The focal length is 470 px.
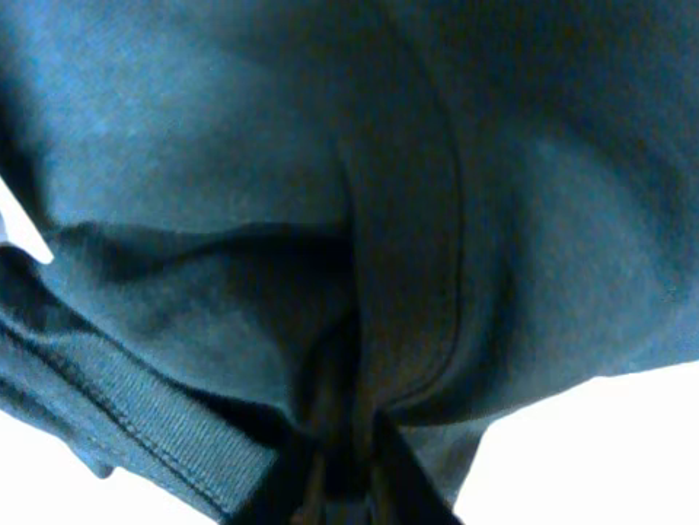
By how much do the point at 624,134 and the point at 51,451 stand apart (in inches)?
9.55

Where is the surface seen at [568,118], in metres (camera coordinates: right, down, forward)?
(0.056, -0.037, 0.121)

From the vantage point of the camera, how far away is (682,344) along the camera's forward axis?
5.36 inches

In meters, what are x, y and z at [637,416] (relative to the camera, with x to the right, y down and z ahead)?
(0.089, 0.048, 0.147)

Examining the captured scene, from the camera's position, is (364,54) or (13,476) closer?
(364,54)

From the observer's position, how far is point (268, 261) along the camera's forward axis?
0.464ft

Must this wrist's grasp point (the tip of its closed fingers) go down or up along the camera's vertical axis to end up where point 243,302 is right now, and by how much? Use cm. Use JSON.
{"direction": "up", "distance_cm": 2.3}

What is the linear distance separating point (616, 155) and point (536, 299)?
0.042m

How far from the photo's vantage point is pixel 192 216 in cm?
13.9

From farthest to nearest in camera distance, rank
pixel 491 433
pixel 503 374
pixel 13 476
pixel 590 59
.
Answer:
1. pixel 13 476
2. pixel 491 433
3. pixel 503 374
4. pixel 590 59

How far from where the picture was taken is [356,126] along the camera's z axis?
128 mm

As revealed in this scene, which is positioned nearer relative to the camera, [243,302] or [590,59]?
[590,59]

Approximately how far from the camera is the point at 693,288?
0.124 m

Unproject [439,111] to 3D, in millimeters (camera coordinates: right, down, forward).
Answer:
(24, -40, 126)

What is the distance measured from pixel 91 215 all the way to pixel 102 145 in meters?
0.023

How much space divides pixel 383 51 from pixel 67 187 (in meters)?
0.108

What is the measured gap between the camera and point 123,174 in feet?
0.465

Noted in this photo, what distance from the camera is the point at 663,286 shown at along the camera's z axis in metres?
0.125

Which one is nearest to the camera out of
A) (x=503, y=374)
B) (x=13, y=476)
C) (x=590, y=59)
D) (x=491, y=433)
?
(x=590, y=59)

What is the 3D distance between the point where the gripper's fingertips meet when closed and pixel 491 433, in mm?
82

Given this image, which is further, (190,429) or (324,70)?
(190,429)

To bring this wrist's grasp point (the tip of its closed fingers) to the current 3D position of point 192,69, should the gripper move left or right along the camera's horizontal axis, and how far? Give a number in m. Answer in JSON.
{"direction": "left", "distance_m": 0.042}

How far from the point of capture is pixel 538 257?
0.128 m

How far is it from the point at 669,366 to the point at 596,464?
4.0 cm

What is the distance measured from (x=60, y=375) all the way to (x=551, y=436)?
0.166 m

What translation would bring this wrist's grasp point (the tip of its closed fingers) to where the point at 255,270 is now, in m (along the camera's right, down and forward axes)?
(-0.027, -0.032, 0.046)

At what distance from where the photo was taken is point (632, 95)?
0.116m
